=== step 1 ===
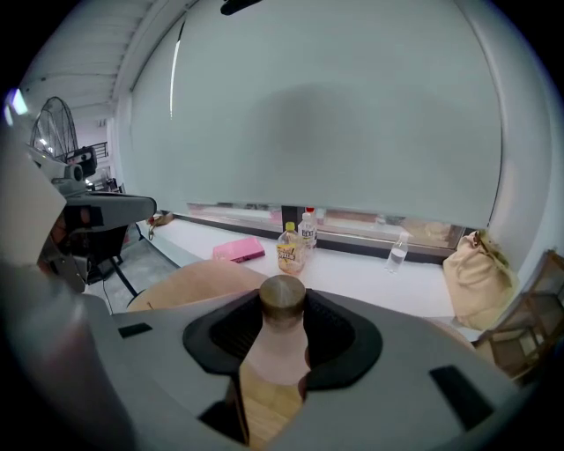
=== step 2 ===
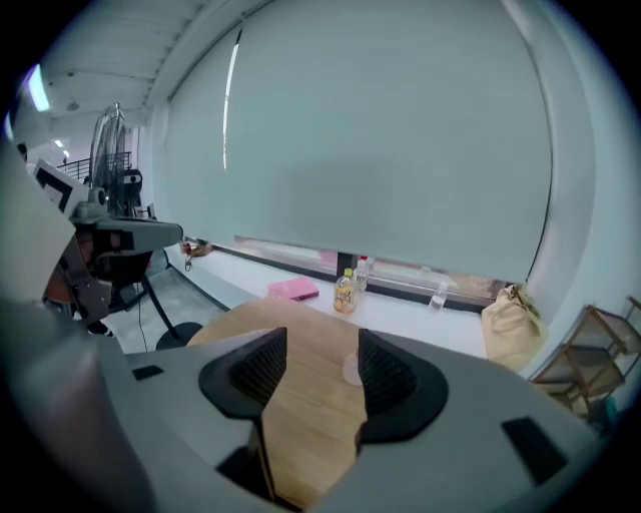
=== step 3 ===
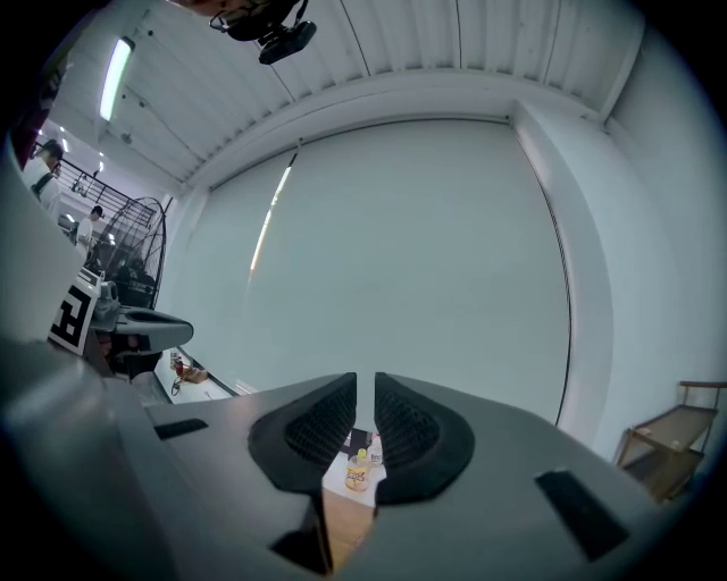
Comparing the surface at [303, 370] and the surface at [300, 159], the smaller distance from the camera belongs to the surface at [303, 370].
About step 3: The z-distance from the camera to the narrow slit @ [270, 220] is 42.7 inches.
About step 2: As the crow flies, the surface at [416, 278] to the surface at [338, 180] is 26.9 inches.
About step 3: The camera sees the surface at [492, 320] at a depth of 23.6 inches.
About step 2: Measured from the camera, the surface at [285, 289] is 30.0 inches away.
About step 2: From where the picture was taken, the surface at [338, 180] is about 23.7 inches away.
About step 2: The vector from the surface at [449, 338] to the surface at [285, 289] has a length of 31.2 inches.
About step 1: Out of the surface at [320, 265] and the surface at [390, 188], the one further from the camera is the surface at [320, 265].
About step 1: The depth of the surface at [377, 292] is 14.8 inches.
